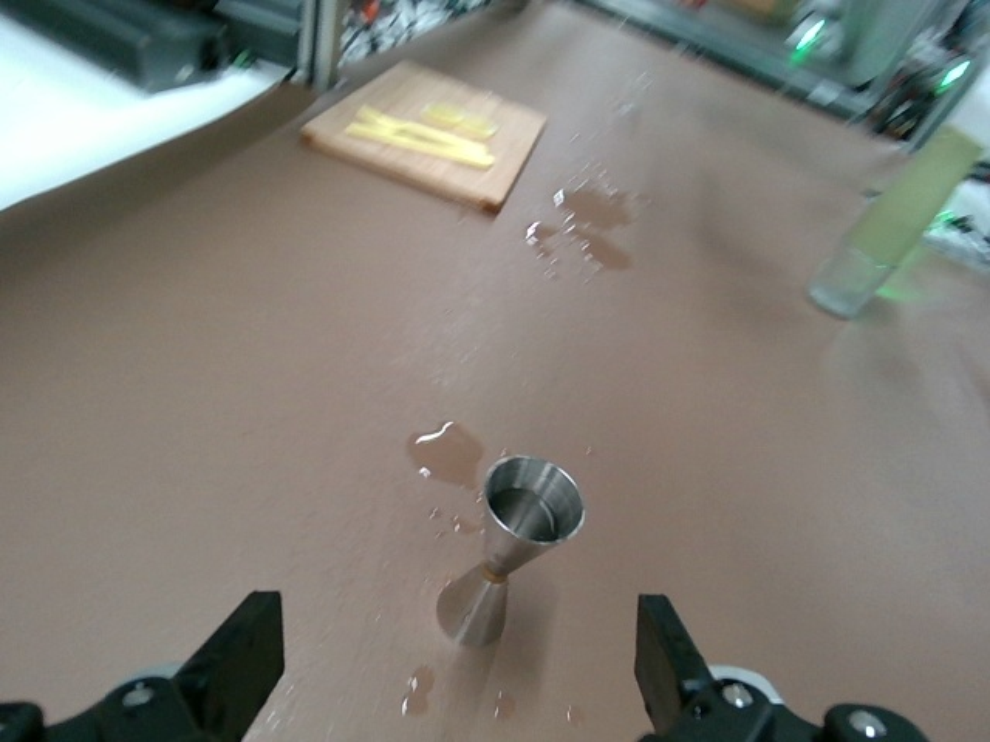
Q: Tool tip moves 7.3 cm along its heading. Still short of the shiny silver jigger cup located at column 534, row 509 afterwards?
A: yes
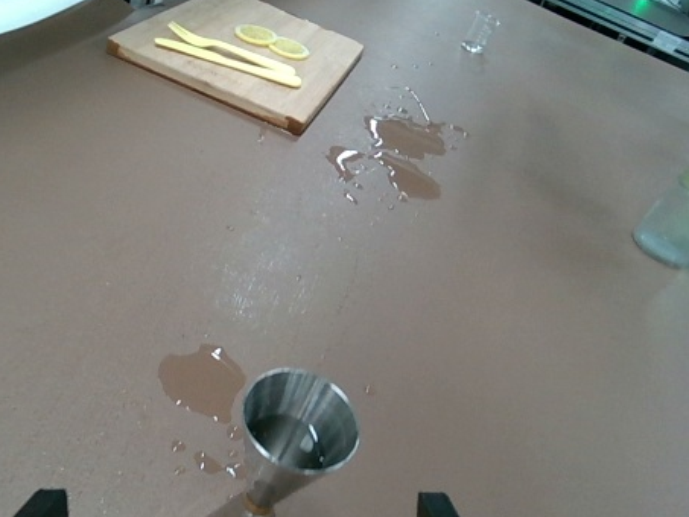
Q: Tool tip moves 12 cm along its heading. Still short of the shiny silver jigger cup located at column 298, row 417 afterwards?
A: no
